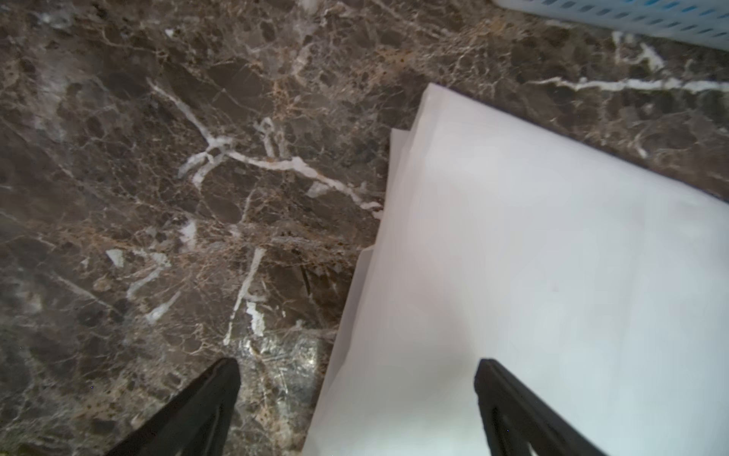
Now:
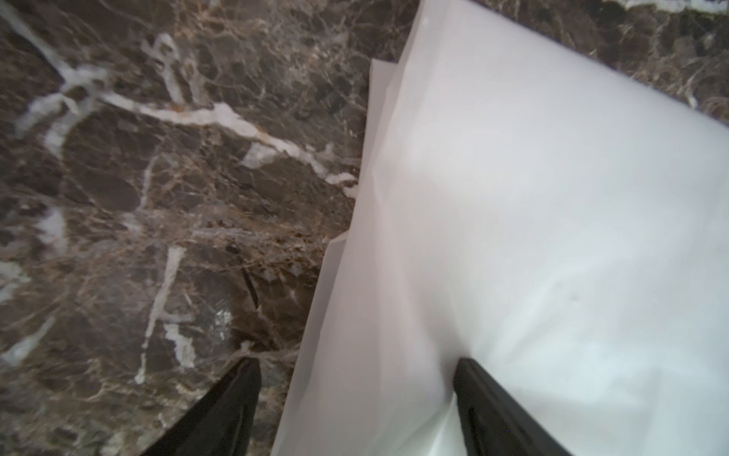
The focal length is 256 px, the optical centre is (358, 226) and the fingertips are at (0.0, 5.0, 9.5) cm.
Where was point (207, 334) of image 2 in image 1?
[274, 311]
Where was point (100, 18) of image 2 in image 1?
[232, 110]
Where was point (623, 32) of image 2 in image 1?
[576, 105]
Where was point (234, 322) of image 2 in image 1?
[292, 304]
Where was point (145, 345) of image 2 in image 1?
[233, 316]
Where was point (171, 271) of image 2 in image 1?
[255, 265]
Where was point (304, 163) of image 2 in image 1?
[346, 195]
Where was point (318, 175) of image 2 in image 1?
[355, 203]
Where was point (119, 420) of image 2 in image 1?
[209, 371]
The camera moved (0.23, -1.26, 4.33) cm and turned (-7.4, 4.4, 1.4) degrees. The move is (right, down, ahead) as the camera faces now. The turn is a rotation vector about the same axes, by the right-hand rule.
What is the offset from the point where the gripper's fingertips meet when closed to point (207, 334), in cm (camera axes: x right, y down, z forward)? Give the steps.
Same point in image 1: (274, 311)
Lens distortion: small
Without the rotation = (274, 311) rotated by (7.4, -4.4, -1.4) degrees = (257, 280)
Parallax in y = 280 - 334 = -54 px
Pixels from centre = 280 - 226 = 54 px
Depth = (focal length * move down - pixels from centre * move ahead) / parallax = (256 * (-1.26) - 54 * 4.33) / (-54) = (-322.56 - 233.82) / (-54) = -556.38 / (-54) = 10.3 cm
Right of the camera ≈ -6.1 cm
Down from the camera ≈ 4.1 cm
Offset = (right, down, depth) - fingertips = (-6.1, 4.1, 10.3) - (0.0, 5.0, 9.5) = (-6.1, -0.9, 0.8) cm
Is that point where the fingertips would close? no
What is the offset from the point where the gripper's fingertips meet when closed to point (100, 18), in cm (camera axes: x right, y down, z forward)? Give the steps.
Same point in image 1: (232, 110)
Lens distortion: small
Without the rotation = (232, 110) rotated by (7.4, -4.4, -1.4) degrees = (192, 65)
Parallax in x = 192 - 100 = 92 px
Pixels from centre = 192 - 358 = -166 px
Depth = (focal length * move right - pixels from centre * move ahead) / parallax = (256 * 0.23 - (-166) * 4.33) / 92 = (58.88 - (-718.78)) / 92 = 777.66 / 92 = 8.5 cm
Right of the camera ≈ -8.6 cm
Down from the camera ≈ -6.5 cm
Offset = (right, down, depth) - fingertips = (-8.6, -6.5, 8.5) - (0.0, 5.0, 9.5) = (-8.6, -11.5, -1.0) cm
Is that point where the fingertips would close? no
